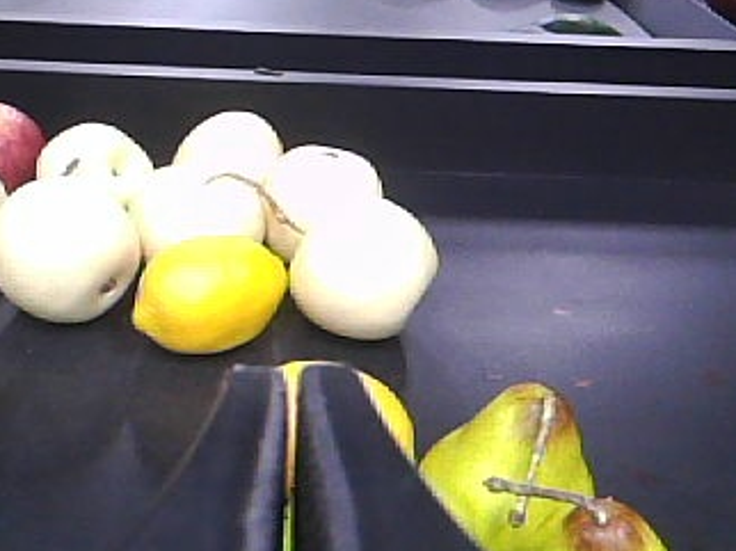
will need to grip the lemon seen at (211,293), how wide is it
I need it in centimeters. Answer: ~8.3 centimeters
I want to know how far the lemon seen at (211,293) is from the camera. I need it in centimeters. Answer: ~60.5 centimeters
